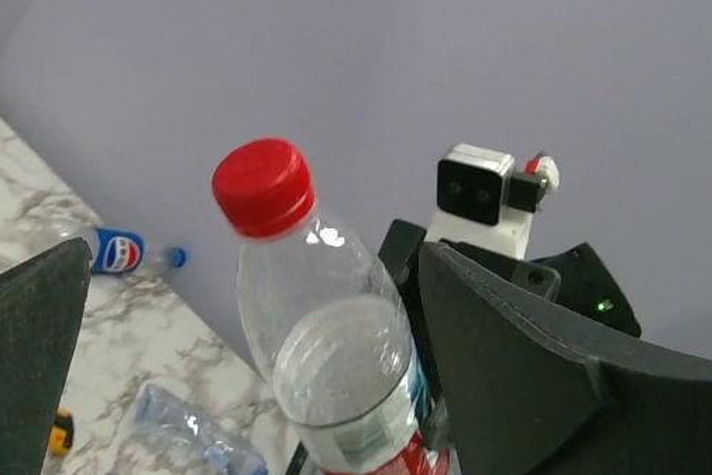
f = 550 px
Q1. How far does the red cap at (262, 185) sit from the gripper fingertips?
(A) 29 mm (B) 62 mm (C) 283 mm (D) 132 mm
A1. A

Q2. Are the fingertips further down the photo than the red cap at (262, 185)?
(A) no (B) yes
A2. B

